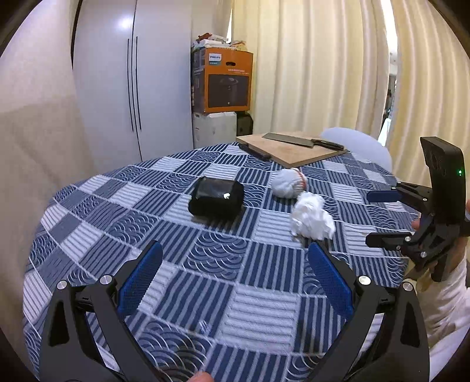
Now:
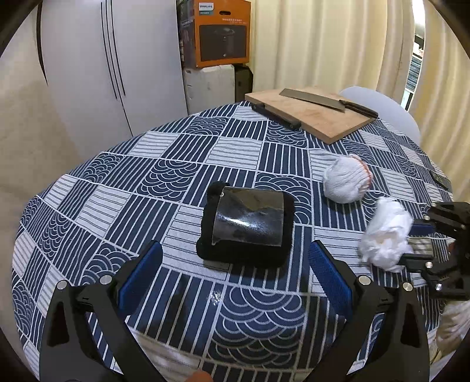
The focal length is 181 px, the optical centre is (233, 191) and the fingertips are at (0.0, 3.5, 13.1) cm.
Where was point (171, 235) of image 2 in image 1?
[175, 207]
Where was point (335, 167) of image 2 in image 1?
[279, 174]
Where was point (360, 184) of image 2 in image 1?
[293, 183]
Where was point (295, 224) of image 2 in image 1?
[249, 207]
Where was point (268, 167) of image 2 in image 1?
[240, 180]
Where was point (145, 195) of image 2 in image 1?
[161, 189]
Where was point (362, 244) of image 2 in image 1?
[291, 220]
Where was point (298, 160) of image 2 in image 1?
[261, 177]
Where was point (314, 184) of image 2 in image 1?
[269, 189]
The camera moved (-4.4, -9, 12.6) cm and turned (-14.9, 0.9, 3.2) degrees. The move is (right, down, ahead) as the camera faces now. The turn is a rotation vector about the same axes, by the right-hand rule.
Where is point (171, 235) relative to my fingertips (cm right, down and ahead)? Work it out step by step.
Same point in image 1: (175, 207)
Lens distortion: small
Corrected for the turn = (175, 207) rotated by (14.9, -0.9, -3.2) degrees = (171, 163)
Parallax in y = 163 − 235 = -72 px
Pixels from centre = 163 − 191 = -28 px
Depth = (focal length × move down − pixels from centre × move ahead) ÷ parallax = (181 × (-9) − (-28) × 12.6) ÷ (-72) = (-1629 − (-352.8)) ÷ (-72) = -1276.2 ÷ (-72) = 17.7 cm
Right of the camera ≈ -6.5 cm
Down from the camera ≈ 4.6 cm
Offset = (right, down, depth) − fingertips = (-6.5, 4.6, 17.7) − (0.0, 3.5, 13.1) = (-6.5, 1.1, 4.6) cm
Between the fingers? no
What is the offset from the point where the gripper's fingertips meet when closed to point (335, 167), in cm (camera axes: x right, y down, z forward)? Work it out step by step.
Same point in image 1: (279, 174)
Lens distortion: too large to triangulate
Depth ≈ 18.3 cm
Right of the camera ≈ 11.8 cm
Down from the camera ≈ -2.8 cm
Offset = (right, down, depth) − fingertips = (11.8, -2.8, 18.3) − (0.0, 3.5, 13.1) = (11.8, -6.3, 5.2) cm
Between the fingers? no
